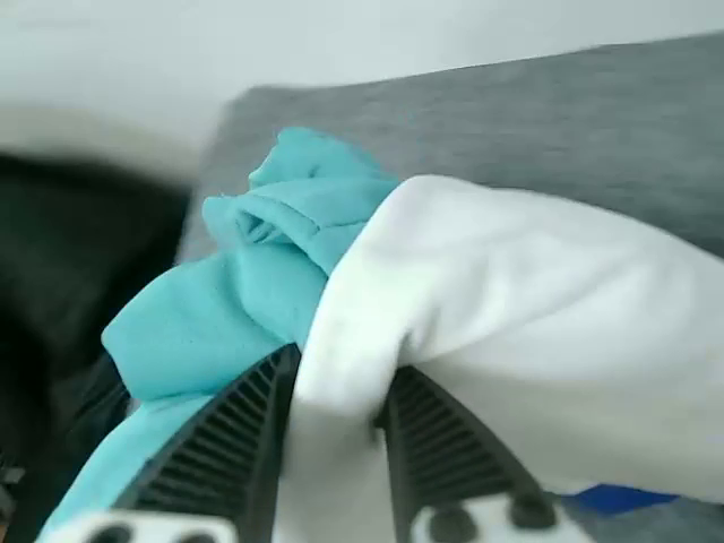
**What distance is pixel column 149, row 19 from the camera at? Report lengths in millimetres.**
about 518 mm

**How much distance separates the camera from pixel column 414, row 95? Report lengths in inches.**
about 19.1 in

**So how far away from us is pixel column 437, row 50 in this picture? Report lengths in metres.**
about 0.475 m

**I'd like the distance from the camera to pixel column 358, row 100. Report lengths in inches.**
about 20.2 in

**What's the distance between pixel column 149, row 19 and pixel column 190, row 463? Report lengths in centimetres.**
about 54.8 cm

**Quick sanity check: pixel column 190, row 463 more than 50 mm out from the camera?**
yes

